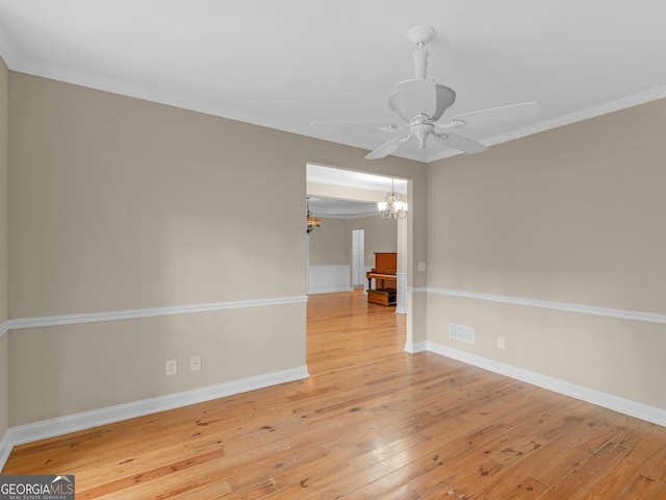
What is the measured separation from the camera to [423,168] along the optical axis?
4.76 metres

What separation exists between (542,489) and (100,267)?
3291mm

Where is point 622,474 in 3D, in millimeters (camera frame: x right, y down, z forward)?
(1756, 1359, 2133)

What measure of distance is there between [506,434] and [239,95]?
3.36 metres

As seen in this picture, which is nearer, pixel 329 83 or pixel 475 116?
pixel 475 116

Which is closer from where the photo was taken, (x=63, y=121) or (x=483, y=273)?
(x=63, y=121)

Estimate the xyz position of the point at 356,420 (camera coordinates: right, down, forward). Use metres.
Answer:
(0.19, 1.35, 2.79)

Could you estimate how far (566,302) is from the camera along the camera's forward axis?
3354mm

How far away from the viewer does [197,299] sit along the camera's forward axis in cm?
311

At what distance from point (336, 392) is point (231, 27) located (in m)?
3.01

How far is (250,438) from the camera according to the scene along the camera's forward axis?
8.31ft

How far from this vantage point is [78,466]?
2193 mm

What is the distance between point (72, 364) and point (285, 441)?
1677mm

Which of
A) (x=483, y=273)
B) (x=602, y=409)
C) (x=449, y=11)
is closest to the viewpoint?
(x=449, y=11)

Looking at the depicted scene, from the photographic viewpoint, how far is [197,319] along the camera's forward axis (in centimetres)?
311

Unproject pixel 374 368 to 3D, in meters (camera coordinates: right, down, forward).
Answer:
(0.47, 1.35, 4.02)

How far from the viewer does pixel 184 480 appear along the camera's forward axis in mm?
2068

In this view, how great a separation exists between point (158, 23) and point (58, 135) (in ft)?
4.01

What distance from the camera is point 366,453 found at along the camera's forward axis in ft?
7.66

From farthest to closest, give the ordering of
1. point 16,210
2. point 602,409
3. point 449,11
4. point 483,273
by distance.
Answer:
point 483,273, point 602,409, point 16,210, point 449,11

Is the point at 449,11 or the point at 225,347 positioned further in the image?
the point at 225,347

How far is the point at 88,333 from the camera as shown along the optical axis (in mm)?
2668

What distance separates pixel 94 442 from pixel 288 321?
1791 mm
